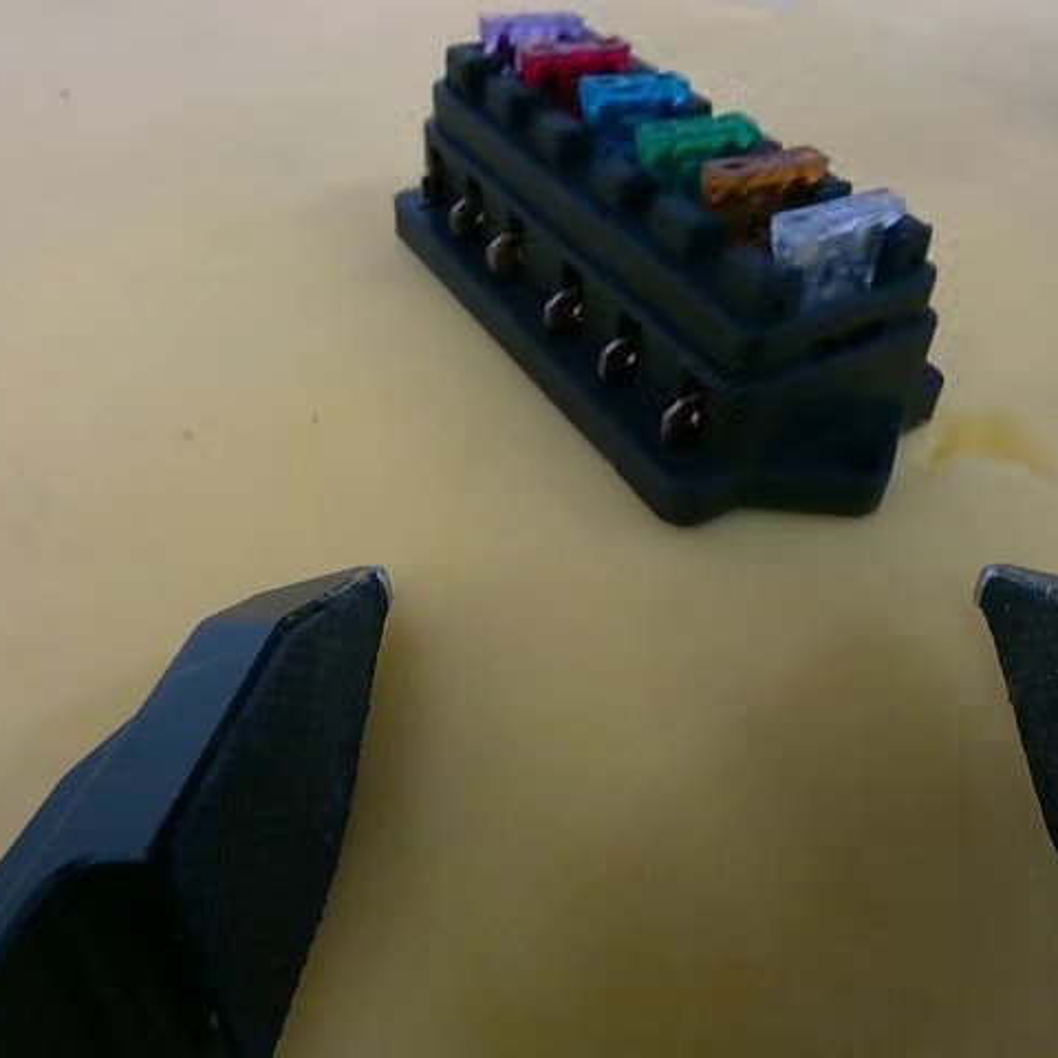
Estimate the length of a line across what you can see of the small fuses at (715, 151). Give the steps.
Actual span ≈ 1.9 cm
Endpoints: (639, 160), (764, 146)
Apparent span = √((764 − 639)² + (160 − 146)²) = 126 px
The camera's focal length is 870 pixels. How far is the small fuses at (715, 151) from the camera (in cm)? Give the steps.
Depth = focal length × actual span / apparent span = 870 × 1.9 / 126 = 13.1 cm
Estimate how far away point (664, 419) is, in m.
0.12
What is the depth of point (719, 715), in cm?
10.1
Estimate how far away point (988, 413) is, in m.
0.14
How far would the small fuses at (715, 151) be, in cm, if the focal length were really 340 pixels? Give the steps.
Depth = focal length × actual span / apparent span = 340 × 1.9 / 126 = 5.1 cm
